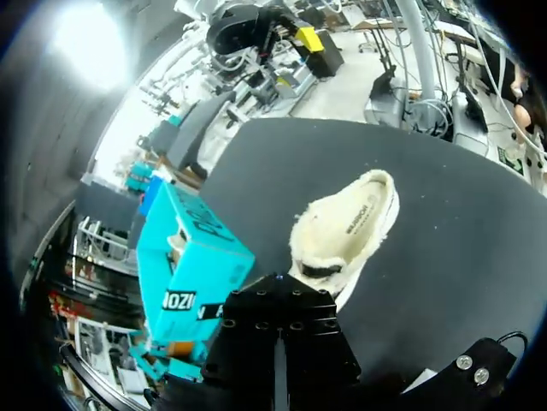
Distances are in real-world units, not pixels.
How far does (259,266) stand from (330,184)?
8.44 inches

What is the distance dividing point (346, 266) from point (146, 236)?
0.652 metres

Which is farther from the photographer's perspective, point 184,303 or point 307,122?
point 307,122

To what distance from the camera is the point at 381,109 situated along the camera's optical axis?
0.786 metres

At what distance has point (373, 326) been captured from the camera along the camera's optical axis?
0.637 ft

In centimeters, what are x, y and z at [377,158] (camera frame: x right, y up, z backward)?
(18.2, 9.5, -28.9)

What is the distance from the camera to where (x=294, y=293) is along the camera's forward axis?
0.087m

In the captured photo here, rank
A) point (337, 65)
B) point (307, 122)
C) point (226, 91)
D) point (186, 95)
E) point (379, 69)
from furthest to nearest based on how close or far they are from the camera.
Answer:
point (186, 95) → point (226, 91) → point (337, 65) → point (379, 69) → point (307, 122)

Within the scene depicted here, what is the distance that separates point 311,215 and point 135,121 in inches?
196.99

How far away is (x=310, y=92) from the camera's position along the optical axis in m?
1.751

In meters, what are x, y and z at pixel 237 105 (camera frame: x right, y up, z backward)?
(-0.733, 1.860, -2.781)

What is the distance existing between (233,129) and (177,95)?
7.531 feet

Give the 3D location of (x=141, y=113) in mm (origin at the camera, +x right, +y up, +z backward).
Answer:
(-3334, 2357, -2973)

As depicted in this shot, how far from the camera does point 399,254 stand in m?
0.215

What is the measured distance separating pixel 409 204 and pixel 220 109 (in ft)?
4.142

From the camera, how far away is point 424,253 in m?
0.191

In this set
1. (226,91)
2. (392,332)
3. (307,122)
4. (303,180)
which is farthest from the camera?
(226,91)

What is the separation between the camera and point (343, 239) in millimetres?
248

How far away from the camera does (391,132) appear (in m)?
0.286

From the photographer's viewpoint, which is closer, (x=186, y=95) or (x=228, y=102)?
(x=228, y=102)

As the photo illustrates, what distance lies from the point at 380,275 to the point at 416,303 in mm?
75

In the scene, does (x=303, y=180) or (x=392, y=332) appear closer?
(x=392, y=332)

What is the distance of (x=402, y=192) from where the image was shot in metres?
0.242
